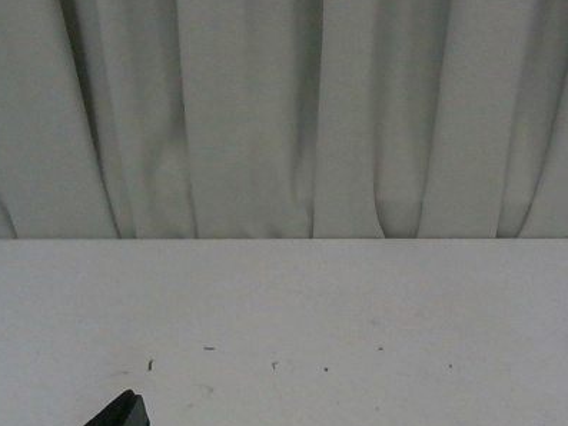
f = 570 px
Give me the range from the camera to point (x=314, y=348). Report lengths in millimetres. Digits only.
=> 505
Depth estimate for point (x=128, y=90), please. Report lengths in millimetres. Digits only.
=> 575
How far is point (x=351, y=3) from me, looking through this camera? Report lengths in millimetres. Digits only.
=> 525
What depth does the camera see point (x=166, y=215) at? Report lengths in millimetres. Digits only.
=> 653
